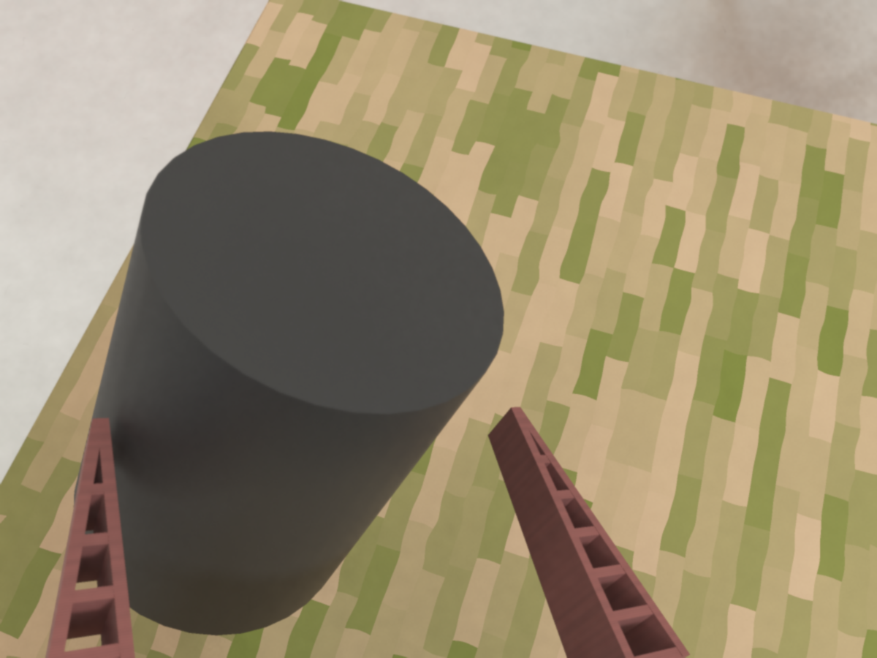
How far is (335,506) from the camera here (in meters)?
0.175

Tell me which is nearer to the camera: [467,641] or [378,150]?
[467,641]

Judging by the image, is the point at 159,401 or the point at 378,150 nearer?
the point at 159,401

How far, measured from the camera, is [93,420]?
17.5 cm

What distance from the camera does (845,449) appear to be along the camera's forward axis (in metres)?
0.315

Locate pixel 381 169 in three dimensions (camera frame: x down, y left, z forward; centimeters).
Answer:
(-3.8, 1.4, 19.7)

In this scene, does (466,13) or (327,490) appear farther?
(466,13)

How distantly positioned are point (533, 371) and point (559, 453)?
0.035 meters

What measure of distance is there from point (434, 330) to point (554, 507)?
2.73 inches

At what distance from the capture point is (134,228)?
1.152 m

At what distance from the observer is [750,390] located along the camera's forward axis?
325 millimetres

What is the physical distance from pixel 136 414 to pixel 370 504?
53mm

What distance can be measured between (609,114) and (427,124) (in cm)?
8.4

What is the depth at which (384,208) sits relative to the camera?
18.8cm

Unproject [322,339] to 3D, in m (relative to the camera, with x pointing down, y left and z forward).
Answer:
(0.002, 0.022, 0.155)

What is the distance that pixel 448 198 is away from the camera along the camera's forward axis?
0.366 meters

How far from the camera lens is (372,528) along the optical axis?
30.4cm
